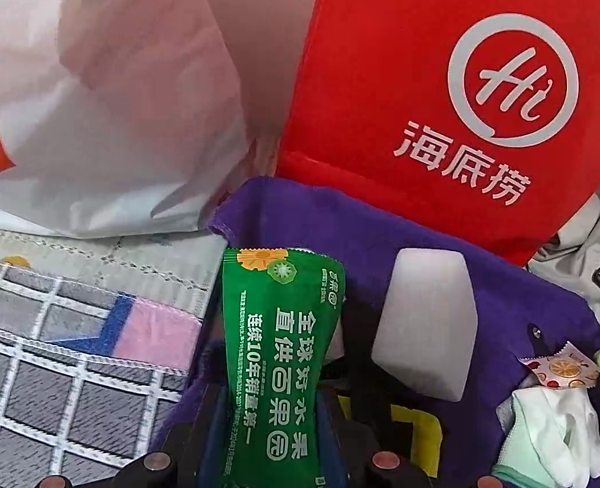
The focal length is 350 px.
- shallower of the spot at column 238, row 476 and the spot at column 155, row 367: The spot at column 238, row 476
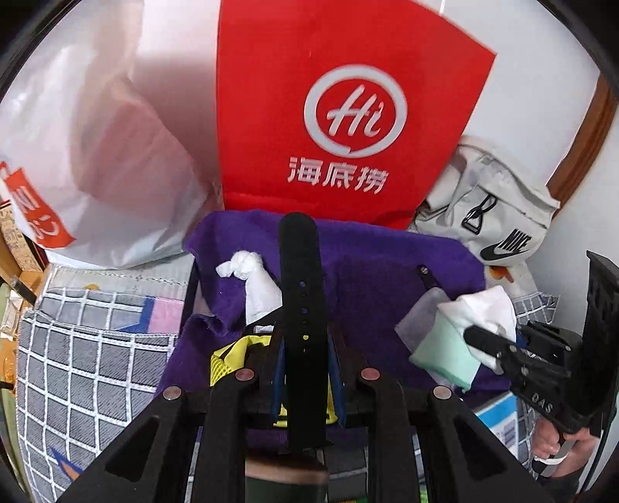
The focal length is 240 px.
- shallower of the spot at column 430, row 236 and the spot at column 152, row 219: The spot at column 152, row 219
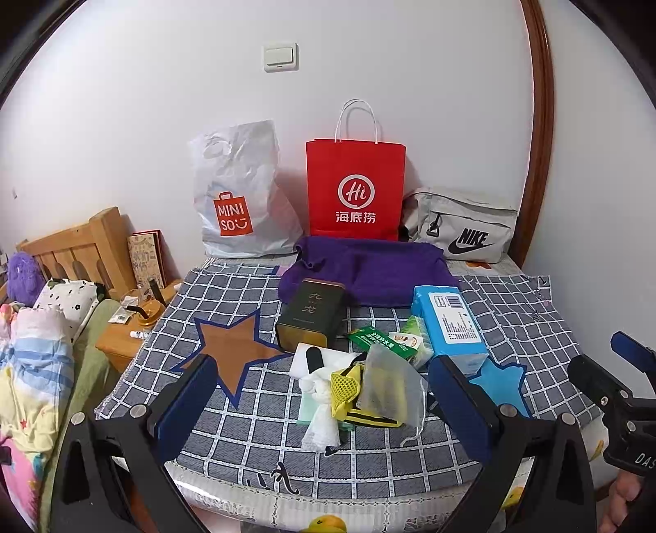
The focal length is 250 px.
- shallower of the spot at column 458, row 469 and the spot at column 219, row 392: The spot at column 458, row 469
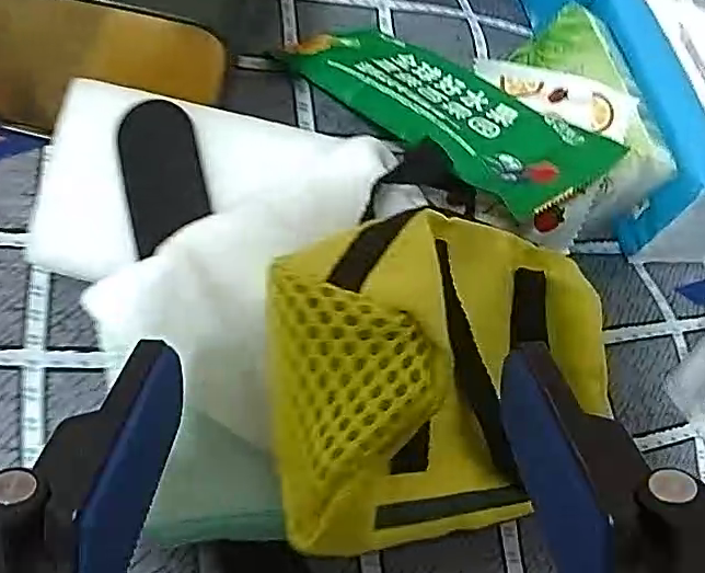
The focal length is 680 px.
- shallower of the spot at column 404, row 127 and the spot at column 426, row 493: The spot at column 426, row 493
